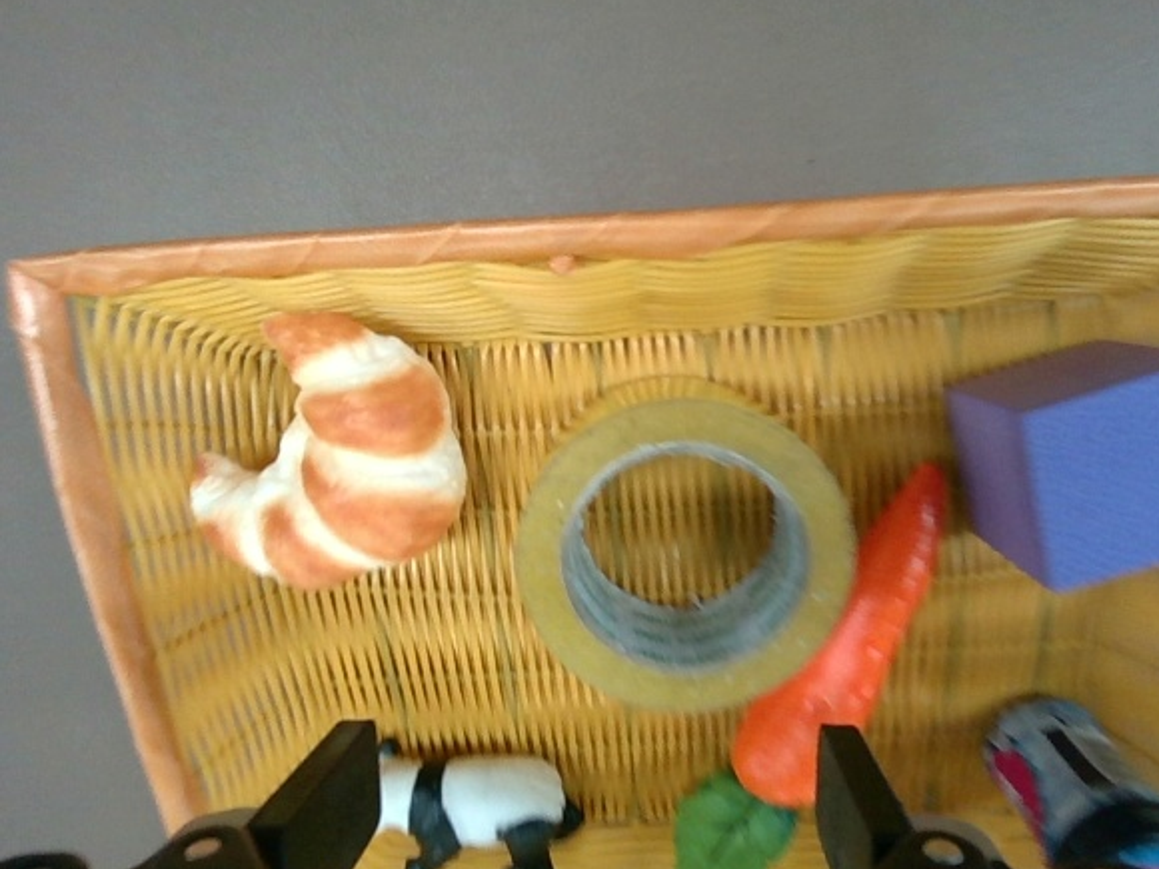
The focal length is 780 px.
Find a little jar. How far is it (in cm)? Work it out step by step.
Position in the image: (1104, 806)
Endpoints: (1054, 866), (1144, 783)
Apparent size = √((1144 − 1054)² + (866 − 783)²) = 122 px
Real size ≈ 4.3 cm
Depth = focal length × real size ÷ apparent size = 780 × 4.3 ÷ 122 = 27.5 cm
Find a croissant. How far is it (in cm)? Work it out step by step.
Position in the image: (346, 478)
Endpoints: (281, 582), (401, 342)
Apparent size = √((401 − 281)² + (582 − 342)²) = 268 px
Real size ≈ 9.3 cm
Depth = focal length × real size ÷ apparent size = 780 × 9.3 ÷ 268 = 27.1 cm
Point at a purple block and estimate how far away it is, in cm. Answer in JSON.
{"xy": [1094, 460], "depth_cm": 23.2}
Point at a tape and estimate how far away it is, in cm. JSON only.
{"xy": [686, 544], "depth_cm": 30.9}
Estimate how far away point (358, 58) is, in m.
0.265
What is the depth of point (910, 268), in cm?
24.6
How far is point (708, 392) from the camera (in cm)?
28.5
